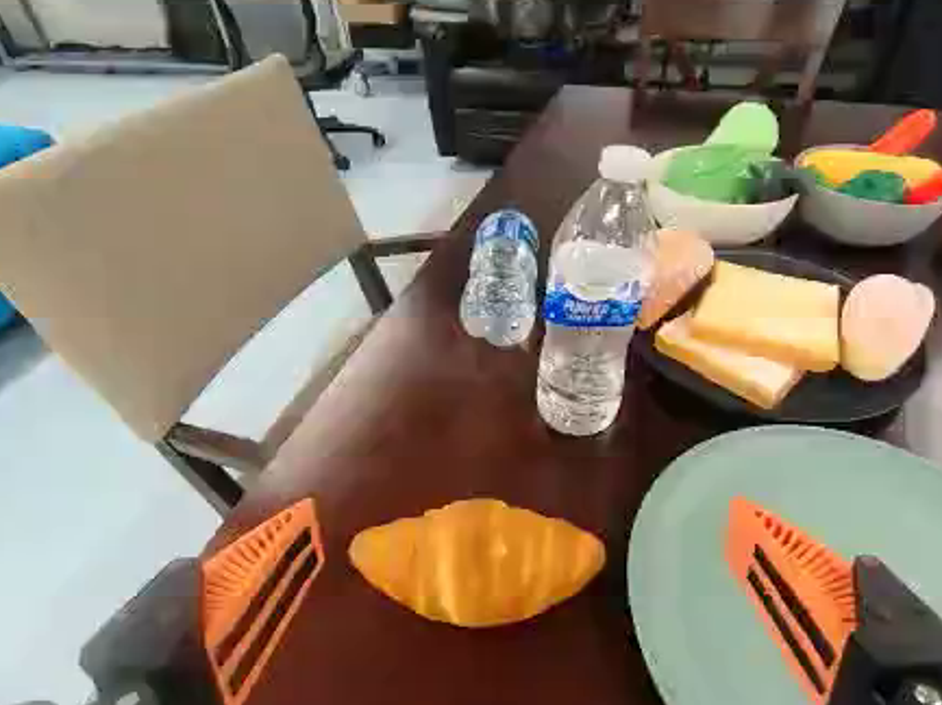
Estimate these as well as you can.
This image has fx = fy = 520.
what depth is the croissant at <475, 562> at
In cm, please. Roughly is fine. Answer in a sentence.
The estimated depth of the croissant at <475, 562> from the camera is 27 cm.
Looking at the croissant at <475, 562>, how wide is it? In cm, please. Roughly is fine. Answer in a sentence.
To fit around the croissant at <475, 562>, the fingers should spread 7 cm.
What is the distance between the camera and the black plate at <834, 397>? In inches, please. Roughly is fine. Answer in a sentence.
The range from the camera to the black plate at <834, 397> is 16 in.
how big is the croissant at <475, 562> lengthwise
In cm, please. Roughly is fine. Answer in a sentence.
The longest visible dimension of the croissant at <475, 562> is 14 cm.
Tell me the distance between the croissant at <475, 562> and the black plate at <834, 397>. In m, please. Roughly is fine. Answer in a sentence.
Measured point to point, the croissant at <475, 562> and the black plate at <834, 397> are 0.31 m apart.
